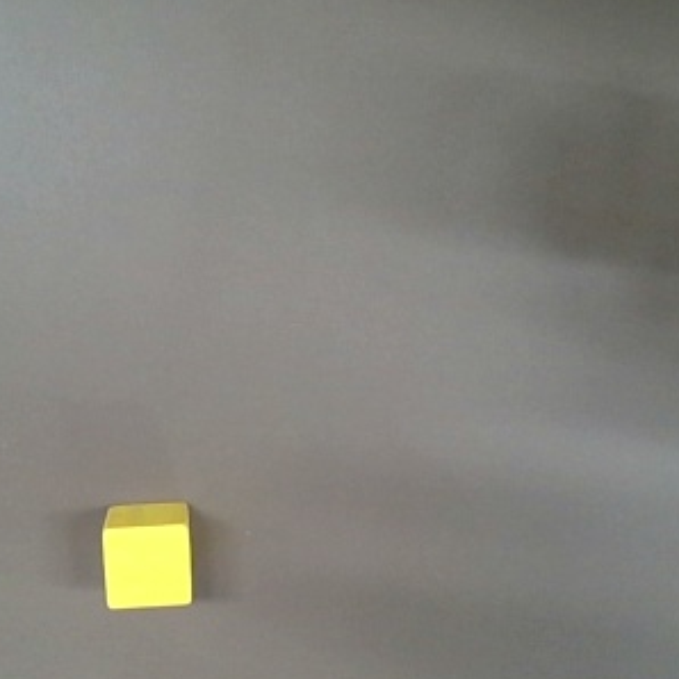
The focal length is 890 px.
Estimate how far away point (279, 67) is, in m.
0.503
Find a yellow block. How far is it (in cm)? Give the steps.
Pixel: (144, 534)
Edge pixels: (144, 503), (149, 606)
Apparent size = √((149 - 144)² + (606 - 503)²) = 103 px
Actual size ≈ 6.1 cm
Depth = focal length · actual size / apparent size = 890 · 6.1 / 103 = 52.7 cm
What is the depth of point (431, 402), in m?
0.539
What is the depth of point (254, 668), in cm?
57.1
